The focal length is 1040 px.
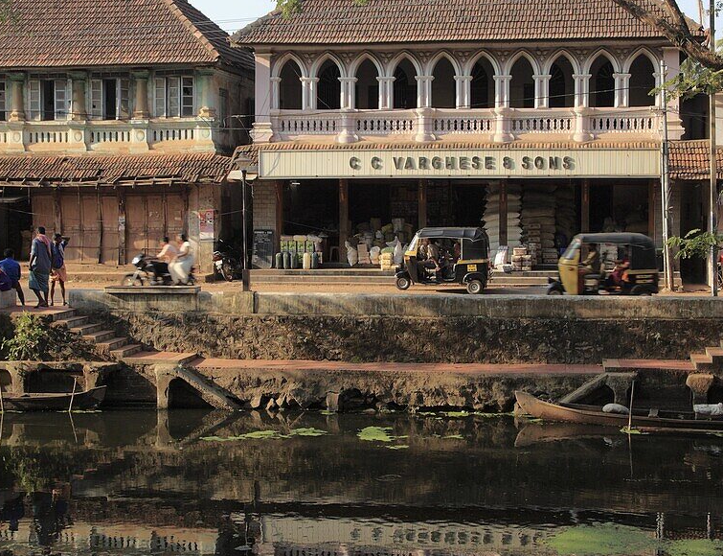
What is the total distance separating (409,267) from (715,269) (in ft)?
20.8

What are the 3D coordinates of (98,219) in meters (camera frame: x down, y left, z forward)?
(-1.51, 6.72, 26.70)

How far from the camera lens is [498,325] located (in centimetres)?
1788

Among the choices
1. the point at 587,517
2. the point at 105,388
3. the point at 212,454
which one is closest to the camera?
the point at 587,517

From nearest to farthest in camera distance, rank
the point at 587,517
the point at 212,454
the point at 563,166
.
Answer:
the point at 587,517
the point at 212,454
the point at 563,166

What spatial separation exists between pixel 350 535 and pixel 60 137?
18.3 meters

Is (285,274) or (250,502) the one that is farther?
(285,274)

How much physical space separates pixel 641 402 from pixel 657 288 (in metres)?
3.41

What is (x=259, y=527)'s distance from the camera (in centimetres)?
1189

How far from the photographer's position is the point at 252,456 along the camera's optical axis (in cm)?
1487

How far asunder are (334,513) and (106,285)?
1492 centimetres

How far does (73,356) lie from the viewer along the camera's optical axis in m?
18.2

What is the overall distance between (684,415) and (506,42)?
11.9 m

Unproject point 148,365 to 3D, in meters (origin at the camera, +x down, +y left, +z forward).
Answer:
(1.50, 3.63, 17.87)

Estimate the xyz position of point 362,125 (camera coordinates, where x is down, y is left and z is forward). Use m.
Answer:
(-3.80, -0.03, 25.80)

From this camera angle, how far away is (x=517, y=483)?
13367 millimetres

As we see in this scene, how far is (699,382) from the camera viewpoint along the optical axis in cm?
1641

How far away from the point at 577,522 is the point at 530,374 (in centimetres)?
528

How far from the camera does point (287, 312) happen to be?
18.5 meters

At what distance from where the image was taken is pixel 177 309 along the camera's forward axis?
1889 centimetres

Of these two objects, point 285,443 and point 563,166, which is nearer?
point 285,443

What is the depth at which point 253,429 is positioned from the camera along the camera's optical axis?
638 inches

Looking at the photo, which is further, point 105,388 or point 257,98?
point 257,98
